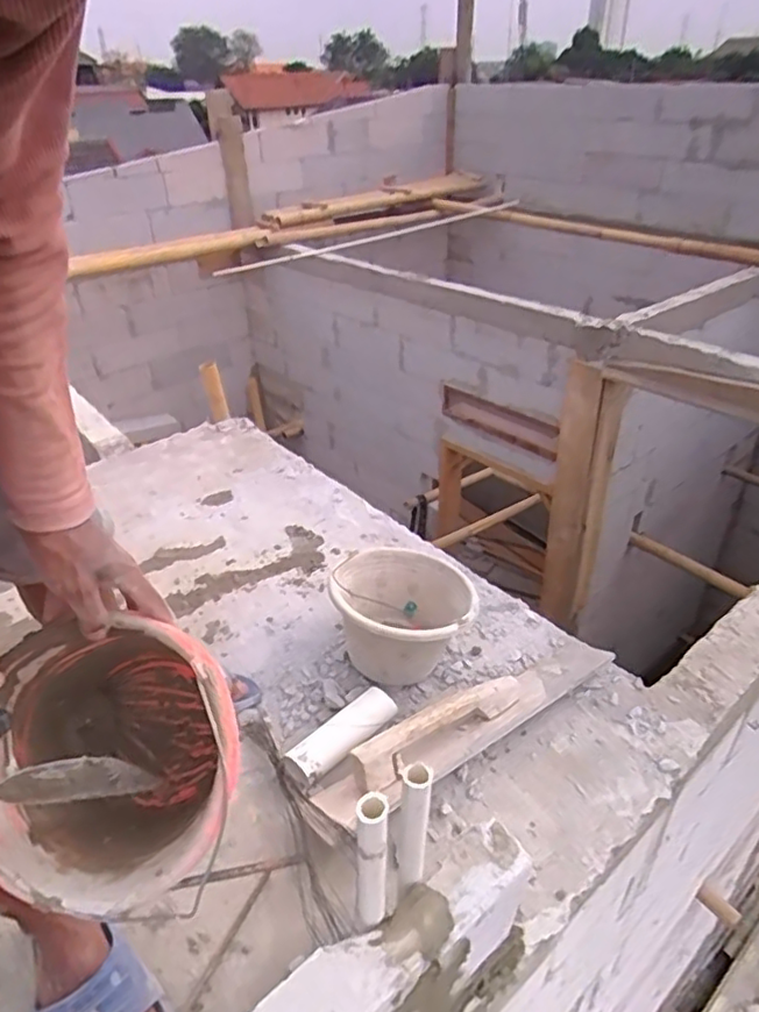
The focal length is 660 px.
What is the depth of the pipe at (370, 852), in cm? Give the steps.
Opposite edges: (372, 792), (372, 928)
True size ~ 12.3 cm
Size in pixels = 928 - 792 = 136 px
Distance = focal length * true size / size in pixels = 660 * 12.3 / 136 = 59.7 cm
